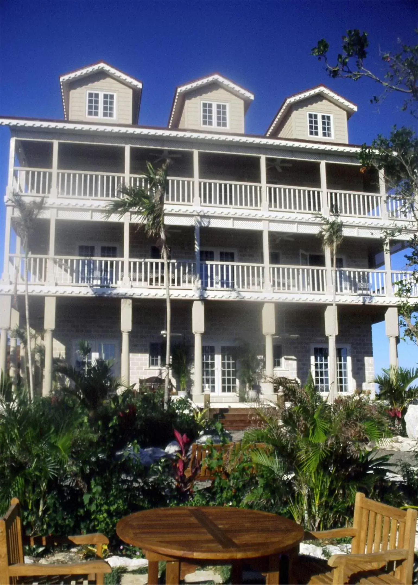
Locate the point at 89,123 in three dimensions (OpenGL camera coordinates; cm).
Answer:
(-389, 551, -1925)

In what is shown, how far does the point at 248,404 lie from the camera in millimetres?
18047

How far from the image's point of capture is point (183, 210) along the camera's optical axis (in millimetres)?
19266

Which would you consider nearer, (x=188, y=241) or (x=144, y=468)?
(x=144, y=468)

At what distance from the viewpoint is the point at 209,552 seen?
349 cm

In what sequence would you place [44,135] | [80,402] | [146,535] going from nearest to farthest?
[146,535] → [80,402] → [44,135]

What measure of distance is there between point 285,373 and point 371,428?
15.3 meters

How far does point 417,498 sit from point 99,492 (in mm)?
3654

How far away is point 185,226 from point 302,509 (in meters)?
14.6

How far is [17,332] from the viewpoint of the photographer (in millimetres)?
18984

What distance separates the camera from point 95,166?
21234 mm

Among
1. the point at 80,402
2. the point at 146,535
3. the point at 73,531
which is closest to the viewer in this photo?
the point at 146,535

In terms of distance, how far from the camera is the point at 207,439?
7059mm

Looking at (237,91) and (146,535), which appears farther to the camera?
(237,91)

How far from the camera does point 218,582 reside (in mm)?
5102

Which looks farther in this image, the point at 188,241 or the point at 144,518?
the point at 188,241

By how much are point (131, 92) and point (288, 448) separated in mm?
17945

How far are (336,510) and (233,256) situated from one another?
1603 cm

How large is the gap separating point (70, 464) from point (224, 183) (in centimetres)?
1500

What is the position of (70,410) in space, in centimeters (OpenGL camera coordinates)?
(-157, -133, -668)

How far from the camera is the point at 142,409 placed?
12.0m

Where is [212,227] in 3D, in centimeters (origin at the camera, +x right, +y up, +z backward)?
(11, 215, -1970)

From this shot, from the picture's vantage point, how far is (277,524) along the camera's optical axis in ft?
13.8
